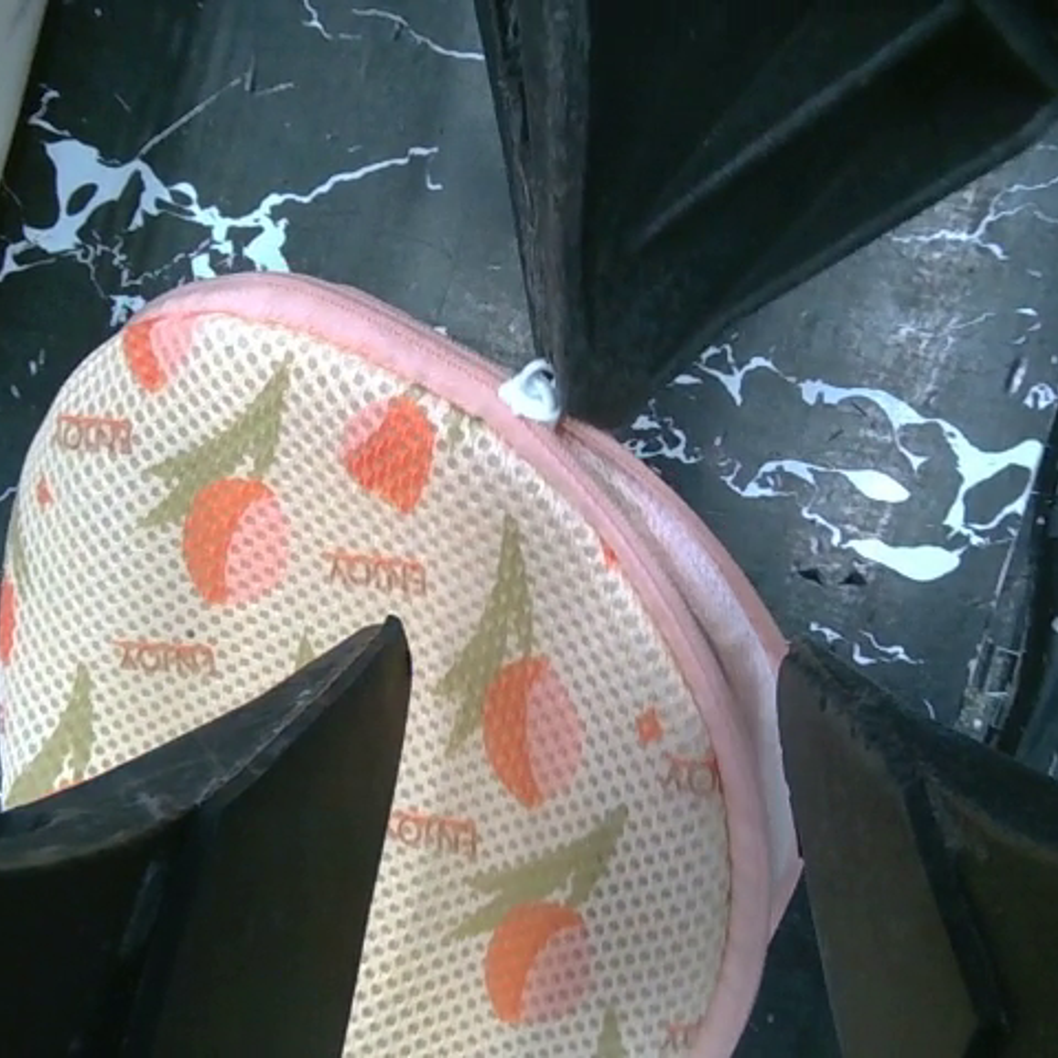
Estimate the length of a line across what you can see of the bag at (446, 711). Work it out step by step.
True span ≈ 16.8 cm
Edges: (47, 421), (765, 944)
Span in the image = √((765 − 47)² + (944 − 421)²) = 888 px
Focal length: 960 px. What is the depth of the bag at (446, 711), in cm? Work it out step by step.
Distance = focal length × true span ÷ span in the image = 960 × 16.8 ÷ 888 = 18.2 cm
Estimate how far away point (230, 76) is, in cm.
22.6
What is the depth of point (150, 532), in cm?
18.3
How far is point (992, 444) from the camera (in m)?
0.22
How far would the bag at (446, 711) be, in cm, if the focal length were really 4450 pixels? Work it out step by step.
Distance = focal length × true span ÷ span in the image = 4450 × 16.8 ÷ 888 = 84.2 cm
